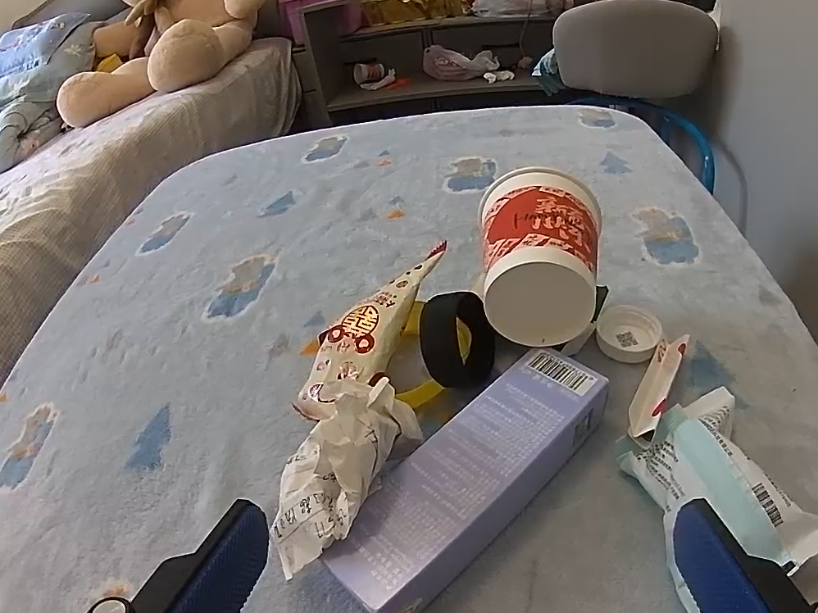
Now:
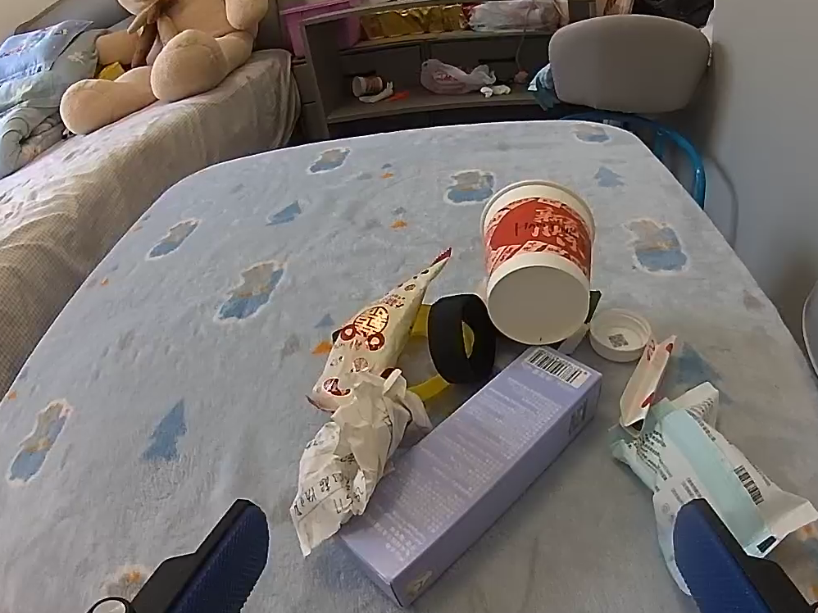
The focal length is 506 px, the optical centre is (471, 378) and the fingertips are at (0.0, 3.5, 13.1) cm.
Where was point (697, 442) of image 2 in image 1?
[712, 456]
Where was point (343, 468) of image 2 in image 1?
[325, 487]
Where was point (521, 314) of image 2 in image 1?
[521, 314]
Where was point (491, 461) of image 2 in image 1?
[486, 479]
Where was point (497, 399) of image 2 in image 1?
[493, 408]
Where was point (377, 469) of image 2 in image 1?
[360, 489]
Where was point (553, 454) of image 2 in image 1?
[555, 468]
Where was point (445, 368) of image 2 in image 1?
[439, 372]
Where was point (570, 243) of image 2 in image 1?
[574, 236]
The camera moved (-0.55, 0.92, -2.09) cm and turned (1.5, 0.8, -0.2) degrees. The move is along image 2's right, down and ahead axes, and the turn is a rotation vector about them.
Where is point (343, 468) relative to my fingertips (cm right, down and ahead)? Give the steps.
Same point in image 1: (325, 487)
Lens distortion: small
With the camera's turn undone = (325, 487) rotated by (-1.5, -0.8, 0.2) degrees = (316, 501)
Shift in y = 501 - 468 = 33 px
Pixels from centre = 501 - 378 = 123 px
Depth = (focal length * move down - pixels from centre * move ahead) / shift = (506 * 0.92 - 123 * (-2.09)) / 33 = (465.52 - (-257.07)) / 33 = 722.59 / 33 = 21.9 cm
Right of the camera ~ -5.7 cm
Down from the camera ~ 4.0 cm
From the fingertips = (right, down, depth) - fingertips = (-5.7, 4.0, 21.9) - (0.0, 3.5, 13.1) = (-5.7, 0.5, 8.8) cm
Between the fingers? no
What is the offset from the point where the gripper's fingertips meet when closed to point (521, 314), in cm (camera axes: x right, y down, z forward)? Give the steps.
Same point in image 1: (521, 314)
Lens distortion: small
With the camera's turn undone = (521, 314) rotated by (-1.5, -0.8, 0.2) degrees = (514, 328)
Shift in y = 328 - 314 = 14 px
Pixels from centre = 328 - 378 = -50 px
Depth = (focal length * move down - pixels from centre * move ahead) / shift = (506 * 0.92 - (-50) * (-2.09)) / 14 = (465.52 - 104.5) / 14 = 361.02 / 14 = 25.8 cm
Right of the camera = (x - centre x) * depth / focal length = (521 - 471) * 25.8 / 506 = 2.5 cm
Down from the camera = (y - centre y) * depth / focal length = (314 - 378) * 25.8 / 506 = -3.3 cm
From the fingertips = (right, down, depth) - fingertips = (2.5, -3.3, 25.8) - (0.0, 3.5, 13.1) = (2.5, -6.8, 12.7) cm
Between the fingers? no
